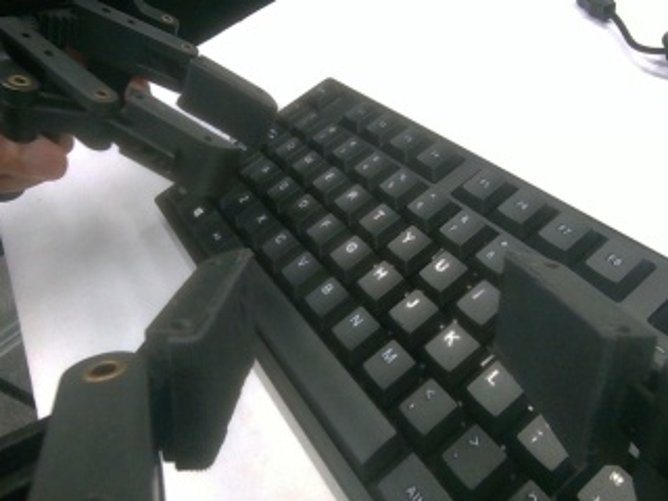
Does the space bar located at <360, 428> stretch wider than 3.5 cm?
No
